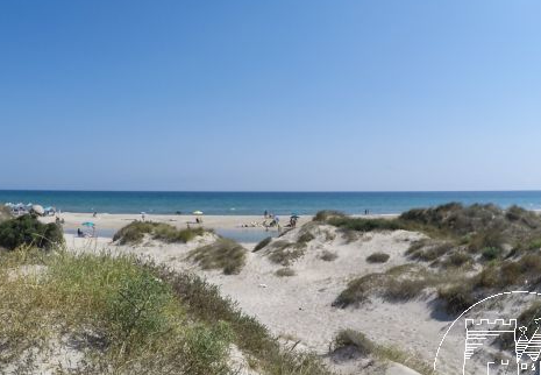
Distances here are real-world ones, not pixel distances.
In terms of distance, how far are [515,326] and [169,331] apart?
9.13 meters

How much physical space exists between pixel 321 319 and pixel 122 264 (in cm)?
896

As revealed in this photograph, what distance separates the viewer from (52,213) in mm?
50030

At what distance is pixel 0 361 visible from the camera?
11.4 ft

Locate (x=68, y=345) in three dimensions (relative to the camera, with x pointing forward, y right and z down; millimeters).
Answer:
(3748, -1806, 1411)

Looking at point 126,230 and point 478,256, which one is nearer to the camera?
point 478,256

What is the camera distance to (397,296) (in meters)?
13.9

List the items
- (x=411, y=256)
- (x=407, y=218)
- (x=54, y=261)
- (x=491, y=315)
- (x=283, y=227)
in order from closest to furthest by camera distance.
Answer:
(x=54, y=261) → (x=491, y=315) → (x=411, y=256) → (x=407, y=218) → (x=283, y=227)

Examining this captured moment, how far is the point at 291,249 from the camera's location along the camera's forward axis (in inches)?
867

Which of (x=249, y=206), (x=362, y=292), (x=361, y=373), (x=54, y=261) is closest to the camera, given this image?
(x=54, y=261)

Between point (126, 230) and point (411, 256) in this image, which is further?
point (126, 230)

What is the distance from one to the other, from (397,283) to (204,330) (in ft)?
37.7

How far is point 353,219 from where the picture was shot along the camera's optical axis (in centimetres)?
2511

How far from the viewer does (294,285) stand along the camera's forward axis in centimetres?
1795

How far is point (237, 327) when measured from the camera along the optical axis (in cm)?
576

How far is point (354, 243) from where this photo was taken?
877 inches

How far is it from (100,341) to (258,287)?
1437cm

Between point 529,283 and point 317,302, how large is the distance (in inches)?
251

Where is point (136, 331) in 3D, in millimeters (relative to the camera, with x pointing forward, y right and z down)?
(3851, -1217, 1310)

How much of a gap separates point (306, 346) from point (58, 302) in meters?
7.23

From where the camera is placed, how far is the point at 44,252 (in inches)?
232

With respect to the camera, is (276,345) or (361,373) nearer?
(276,345)

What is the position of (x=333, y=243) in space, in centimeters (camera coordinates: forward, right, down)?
(2258, 323, 296)
